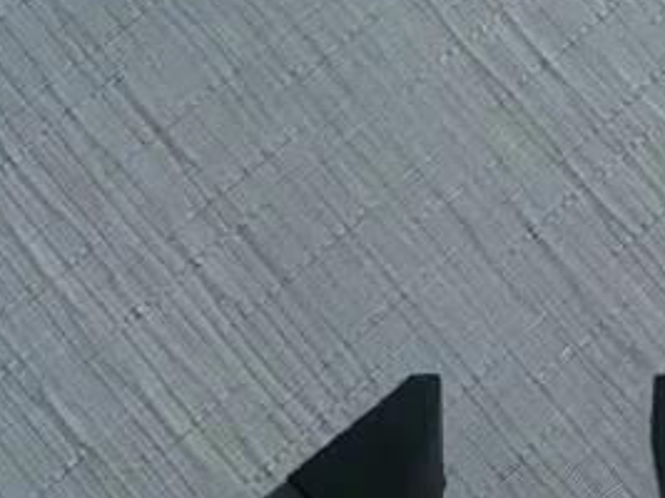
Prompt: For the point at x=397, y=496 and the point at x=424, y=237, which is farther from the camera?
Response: Looks like the point at x=424, y=237.

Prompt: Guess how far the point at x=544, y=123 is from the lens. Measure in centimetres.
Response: It's roughly 23cm from the lens.

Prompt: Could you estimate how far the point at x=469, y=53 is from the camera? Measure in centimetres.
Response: Close to 24cm.

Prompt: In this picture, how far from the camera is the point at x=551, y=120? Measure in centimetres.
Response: I'd estimate 23cm.

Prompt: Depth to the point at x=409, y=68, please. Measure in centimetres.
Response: The camera is 24cm from the point at x=409, y=68.

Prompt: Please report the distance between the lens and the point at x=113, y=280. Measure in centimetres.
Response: It's roughly 24cm from the lens.

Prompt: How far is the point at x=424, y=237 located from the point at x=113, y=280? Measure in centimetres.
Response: The distance is about 9cm.

